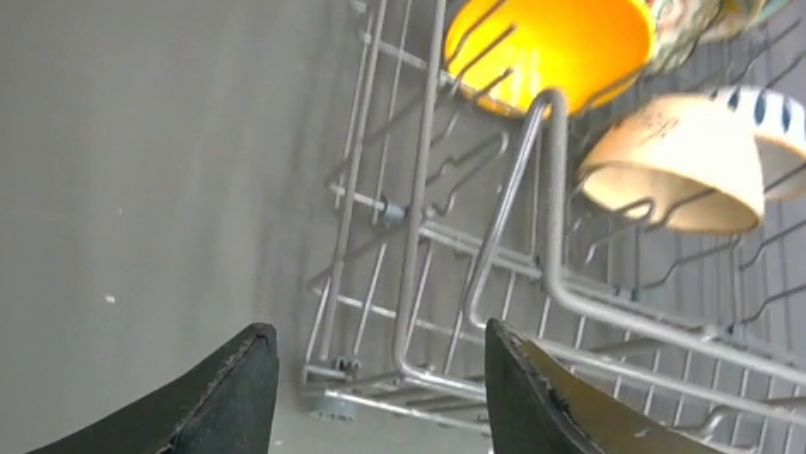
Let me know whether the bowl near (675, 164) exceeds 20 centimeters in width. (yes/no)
no
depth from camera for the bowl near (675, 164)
37.7 centimeters.
